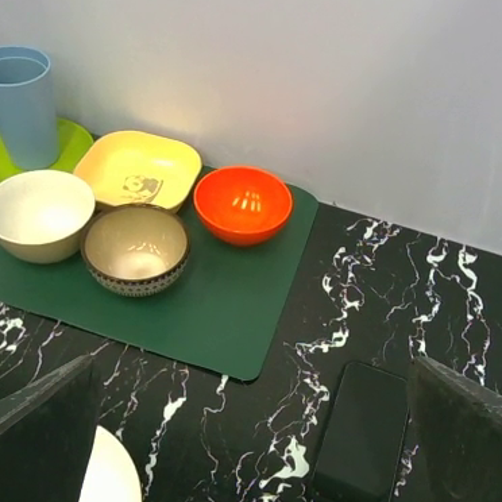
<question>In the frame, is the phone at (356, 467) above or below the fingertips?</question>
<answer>below</answer>
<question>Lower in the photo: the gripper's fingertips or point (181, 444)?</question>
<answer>point (181, 444)</answer>
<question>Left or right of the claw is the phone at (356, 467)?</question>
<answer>right</answer>
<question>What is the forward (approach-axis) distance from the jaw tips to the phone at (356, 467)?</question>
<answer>109 millimetres</answer>
